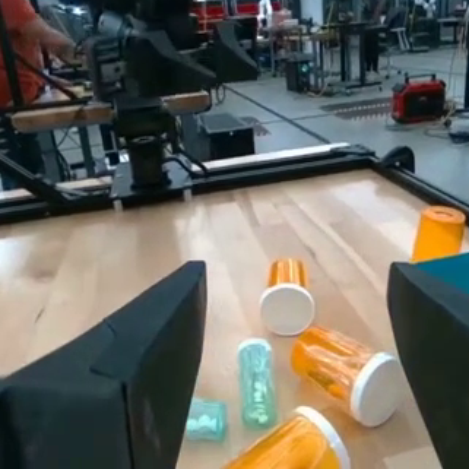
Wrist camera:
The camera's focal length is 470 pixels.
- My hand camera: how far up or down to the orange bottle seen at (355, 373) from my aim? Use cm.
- The orange bottle seen at (355, 373) is 14.6 centimeters down.
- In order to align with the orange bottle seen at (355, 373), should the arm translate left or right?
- The orange bottle seen at (355, 373)? right.
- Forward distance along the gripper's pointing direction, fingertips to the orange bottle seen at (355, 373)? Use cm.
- It's 14.4 centimeters.
